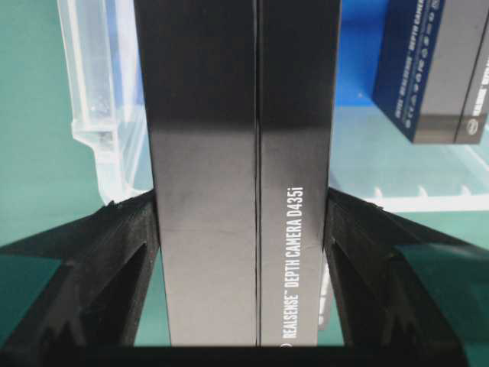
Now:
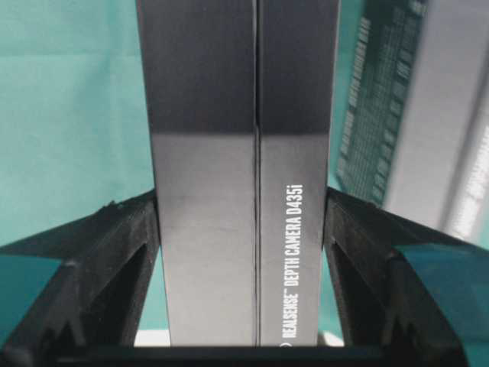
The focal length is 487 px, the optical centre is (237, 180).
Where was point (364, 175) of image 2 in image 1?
hidden
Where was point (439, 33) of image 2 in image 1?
hidden
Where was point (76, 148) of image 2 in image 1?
hidden
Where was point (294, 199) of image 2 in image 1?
moved
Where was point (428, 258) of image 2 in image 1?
on the gripper
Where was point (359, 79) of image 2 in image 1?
hidden
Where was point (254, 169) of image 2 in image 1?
moved
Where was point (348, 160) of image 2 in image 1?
hidden
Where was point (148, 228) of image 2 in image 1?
on the gripper
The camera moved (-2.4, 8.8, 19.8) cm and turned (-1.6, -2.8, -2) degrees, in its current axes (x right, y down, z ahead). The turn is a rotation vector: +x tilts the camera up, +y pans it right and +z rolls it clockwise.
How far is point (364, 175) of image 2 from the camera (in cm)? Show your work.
Match in image 1: hidden, so can't triangulate
Estimated depth ≈ 28.1 cm
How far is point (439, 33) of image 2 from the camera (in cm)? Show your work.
Match in image 1: hidden, so can't triangulate
Estimated depth ≈ 20.7 cm
